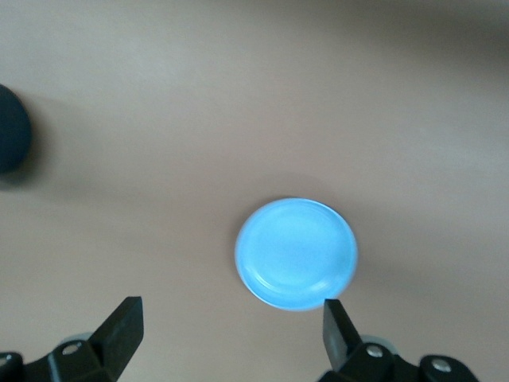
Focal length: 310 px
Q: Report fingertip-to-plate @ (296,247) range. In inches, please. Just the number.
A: 14.8
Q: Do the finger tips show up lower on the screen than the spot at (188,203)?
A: yes
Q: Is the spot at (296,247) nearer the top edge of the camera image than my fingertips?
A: yes
